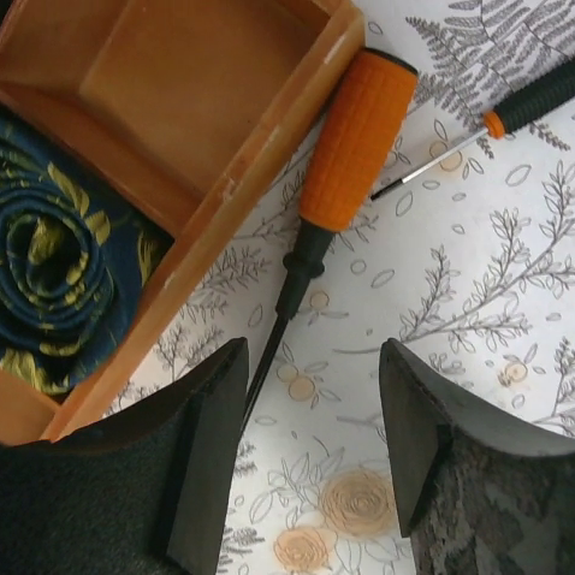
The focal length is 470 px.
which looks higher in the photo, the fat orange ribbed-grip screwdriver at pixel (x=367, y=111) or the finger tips the fat orange ribbed-grip screwdriver at pixel (x=367, y=111)
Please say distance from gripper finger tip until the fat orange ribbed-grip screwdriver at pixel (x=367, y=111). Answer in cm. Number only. 8.4
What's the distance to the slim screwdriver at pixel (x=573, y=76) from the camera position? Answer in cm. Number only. 16.4
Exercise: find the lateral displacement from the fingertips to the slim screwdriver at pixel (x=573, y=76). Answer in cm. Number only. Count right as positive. 9.1
